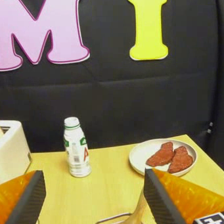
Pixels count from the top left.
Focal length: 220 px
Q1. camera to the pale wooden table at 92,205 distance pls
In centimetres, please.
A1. 46.9 cm.

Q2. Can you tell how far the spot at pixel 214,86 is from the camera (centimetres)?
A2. 90.6 cm.

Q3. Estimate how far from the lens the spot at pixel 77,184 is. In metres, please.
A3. 0.554 m.

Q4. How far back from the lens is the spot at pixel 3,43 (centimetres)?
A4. 63.1 cm.

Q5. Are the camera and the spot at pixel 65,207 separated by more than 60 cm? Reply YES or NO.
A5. NO.

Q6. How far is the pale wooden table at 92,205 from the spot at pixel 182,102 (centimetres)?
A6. 62.5 cm.

